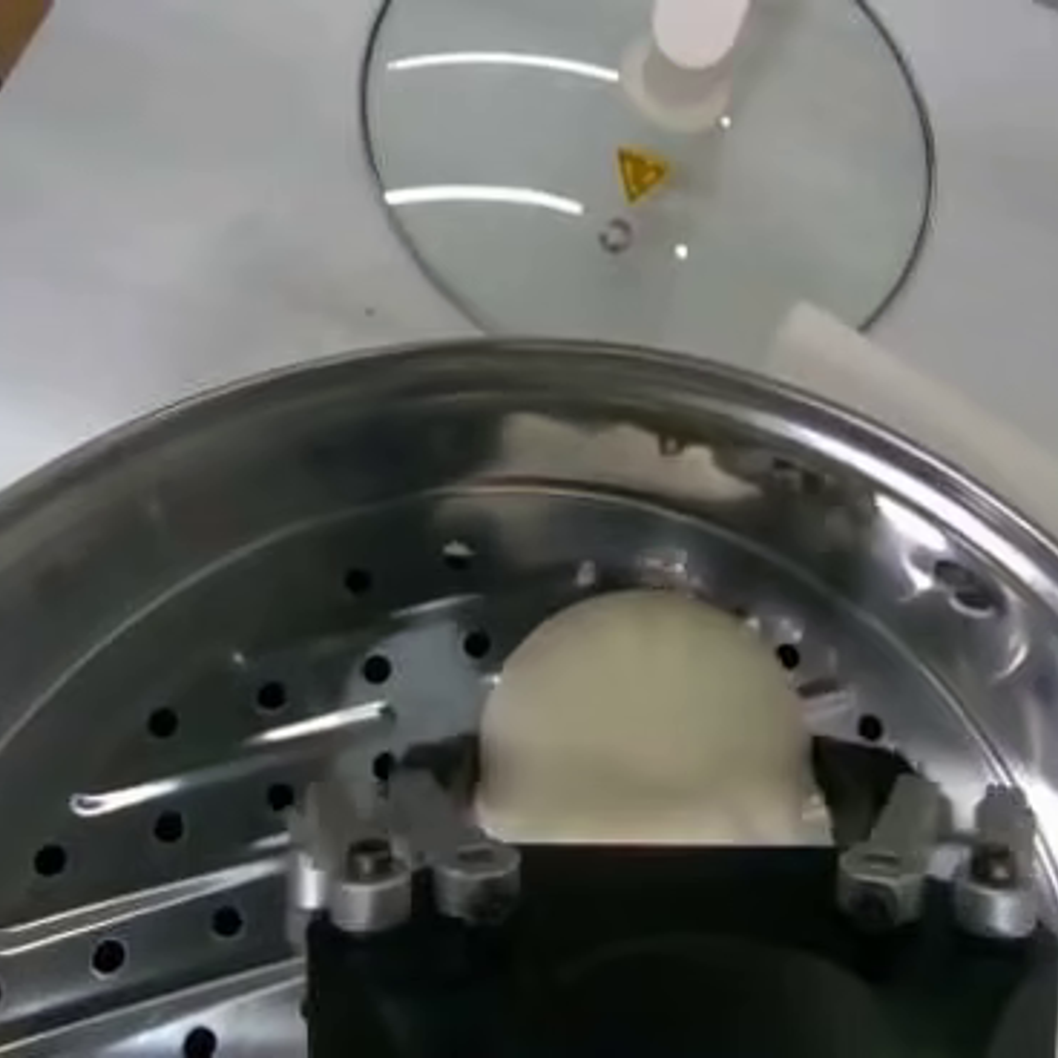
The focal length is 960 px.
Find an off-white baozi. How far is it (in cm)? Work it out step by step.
Position in the image: (636, 720)
Edges: (481, 717), (806, 717)
Apparent span = 806 - 481 = 325 px
Actual span ≈ 7.9 cm
Depth = focal length · actual span / apparent span = 960 · 7.9 / 325 = 23.3 cm
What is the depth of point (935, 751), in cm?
23.6
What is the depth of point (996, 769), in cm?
23.9
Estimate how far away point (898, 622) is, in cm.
22.6
